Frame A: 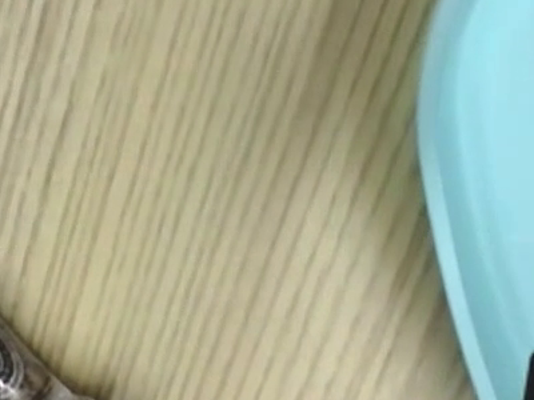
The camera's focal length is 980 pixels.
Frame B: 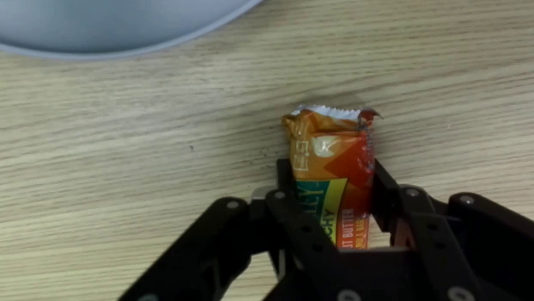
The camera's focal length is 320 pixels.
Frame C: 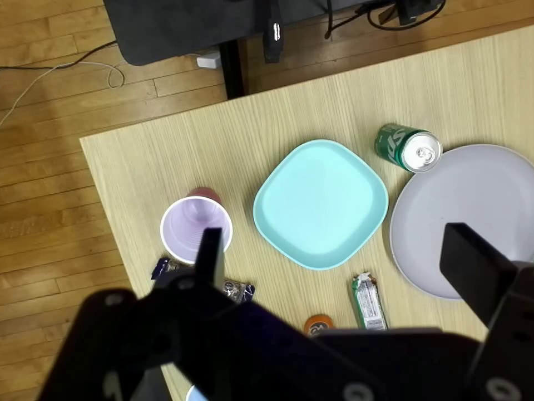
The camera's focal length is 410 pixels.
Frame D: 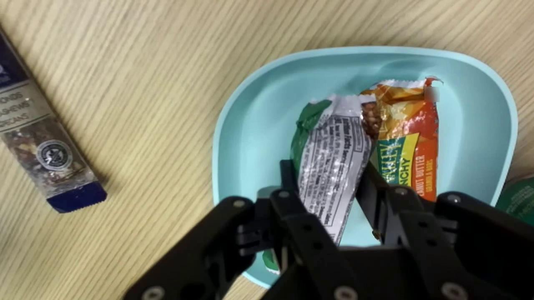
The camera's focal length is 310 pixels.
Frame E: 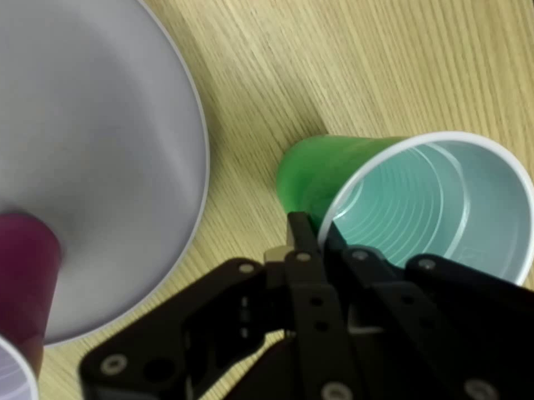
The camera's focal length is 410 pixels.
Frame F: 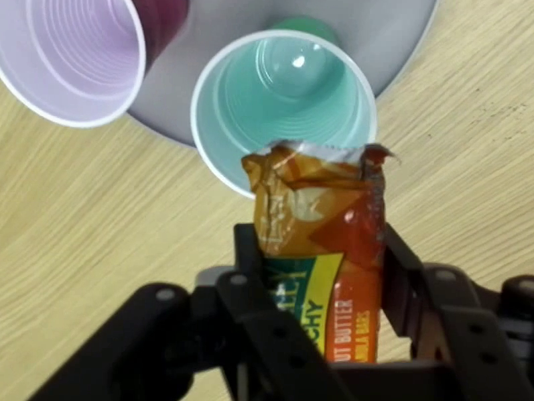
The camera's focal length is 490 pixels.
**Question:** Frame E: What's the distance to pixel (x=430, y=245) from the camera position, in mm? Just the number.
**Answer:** 210

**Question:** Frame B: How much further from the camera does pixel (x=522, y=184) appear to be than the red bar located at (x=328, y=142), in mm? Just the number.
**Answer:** 36

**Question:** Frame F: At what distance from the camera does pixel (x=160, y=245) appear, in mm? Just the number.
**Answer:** 449

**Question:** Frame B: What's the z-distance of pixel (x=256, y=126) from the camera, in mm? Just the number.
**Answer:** 163

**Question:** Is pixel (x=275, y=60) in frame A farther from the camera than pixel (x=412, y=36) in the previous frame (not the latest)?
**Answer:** no

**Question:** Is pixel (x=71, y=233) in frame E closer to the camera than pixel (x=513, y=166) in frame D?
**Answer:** no

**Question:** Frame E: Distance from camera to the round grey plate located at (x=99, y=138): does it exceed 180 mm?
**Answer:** yes

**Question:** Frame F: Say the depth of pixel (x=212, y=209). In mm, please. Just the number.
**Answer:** 421

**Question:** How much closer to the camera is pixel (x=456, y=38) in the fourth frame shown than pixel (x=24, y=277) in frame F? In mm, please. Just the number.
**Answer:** 306

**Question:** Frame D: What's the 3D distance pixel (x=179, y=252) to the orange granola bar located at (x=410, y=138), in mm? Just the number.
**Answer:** 147

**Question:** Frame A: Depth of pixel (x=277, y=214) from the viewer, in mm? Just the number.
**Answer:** 243

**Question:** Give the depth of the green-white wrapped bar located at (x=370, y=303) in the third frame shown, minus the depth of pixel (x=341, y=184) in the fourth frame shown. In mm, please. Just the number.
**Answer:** 525

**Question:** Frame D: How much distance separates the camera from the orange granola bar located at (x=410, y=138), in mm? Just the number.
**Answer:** 181

